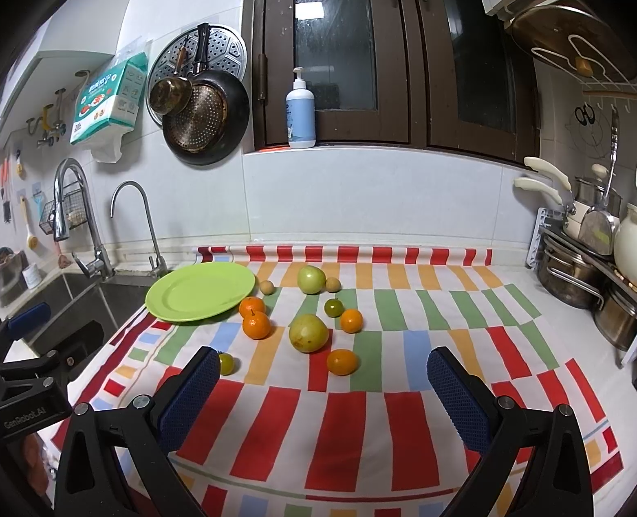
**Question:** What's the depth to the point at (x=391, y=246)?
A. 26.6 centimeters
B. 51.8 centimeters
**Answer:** B

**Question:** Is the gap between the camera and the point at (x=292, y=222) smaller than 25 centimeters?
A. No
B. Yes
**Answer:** A

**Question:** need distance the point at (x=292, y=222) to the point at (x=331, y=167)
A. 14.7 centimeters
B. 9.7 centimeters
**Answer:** A

